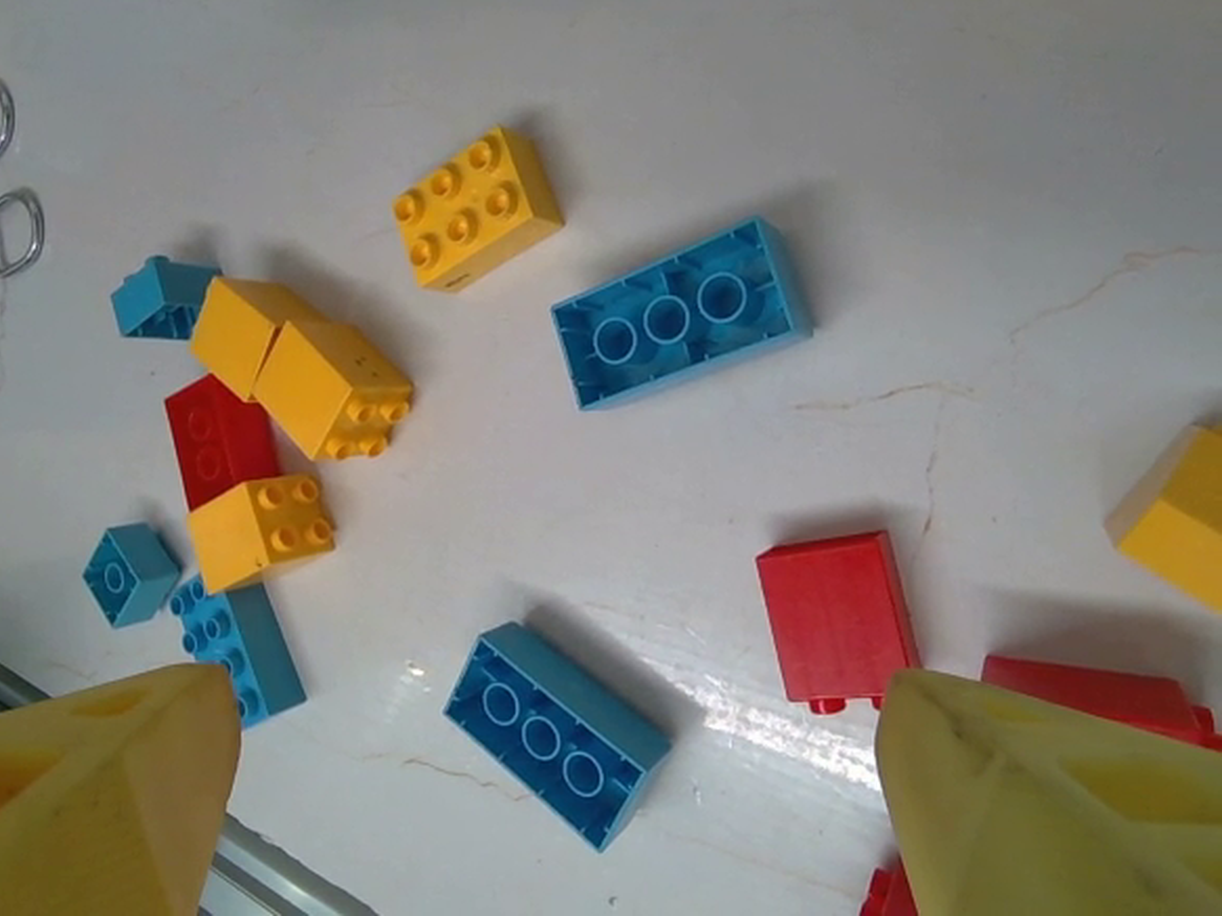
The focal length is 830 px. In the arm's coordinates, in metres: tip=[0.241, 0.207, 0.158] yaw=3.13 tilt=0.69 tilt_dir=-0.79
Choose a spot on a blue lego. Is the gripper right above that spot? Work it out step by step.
Blue lego: at (556, 732)
Going straight down, the gripper lands at: (820, 544)
Gap right in the picture ≈ -0.074 m
Gap up in the picture ≈ -0.061 m
Picture right, in the arm's axes = (cos(yaw), sin(yaw)) = (cos(3.13), sin(3.13)) = (-1.000, 0.012)
Picture up, in the arm's axes = (-sin(yaw), cos(yaw)) = (-0.012, -1.000)
Move = gap right · picture right + gap up · picture up = -0.074 · (-1.000, 0.012) + (-0.061) · (-0.012, -1.000) = (0.075, 0.060) m
Target = tip + move = (0.241, 0.207) + (0.075, 0.060) = (0.316, 0.267) m
Length of the move = √(0.075² + 0.060²) = 0.096 m
Lined up (within 0.02 m)? 0.096 ≥ 0.02, so no
